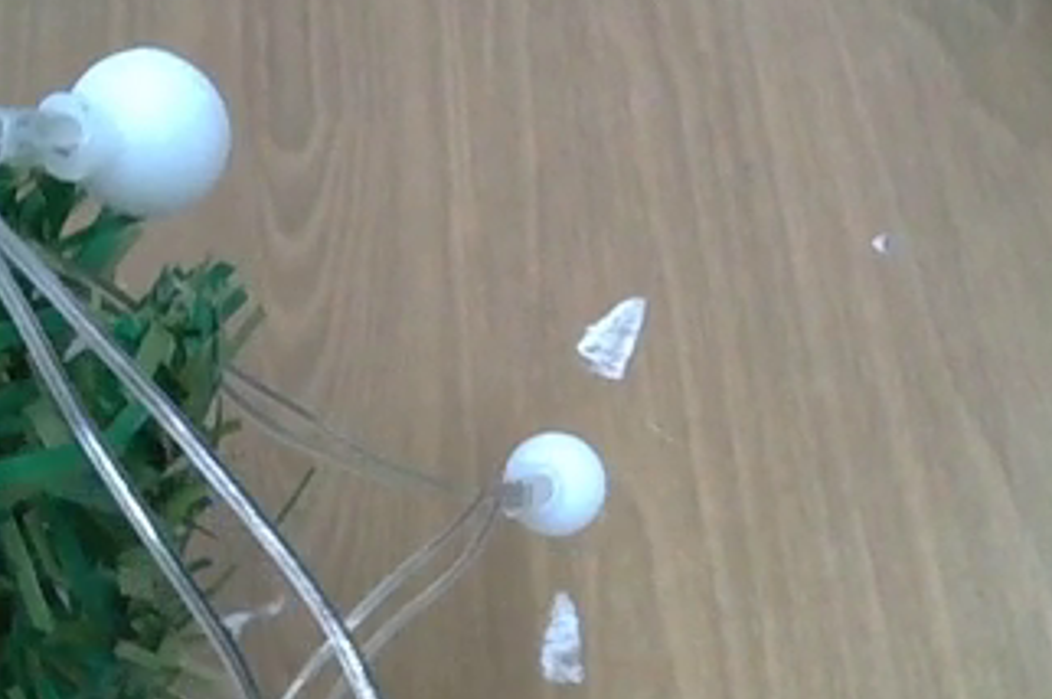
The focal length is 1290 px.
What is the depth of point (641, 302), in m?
0.284
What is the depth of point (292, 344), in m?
0.310
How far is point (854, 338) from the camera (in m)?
0.265
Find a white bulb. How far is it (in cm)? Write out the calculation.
Position in the image: (560, 468)
Endpoints: (545, 436), (570, 534)
Size in the image = √((570 − 545)² + (534 − 436)²) = 101 px
True size ≈ 2.2 cm
Distance from the camera = focal length × true size ÷ size in the image = 1290 × 2.2 ÷ 101 = 28.1 cm
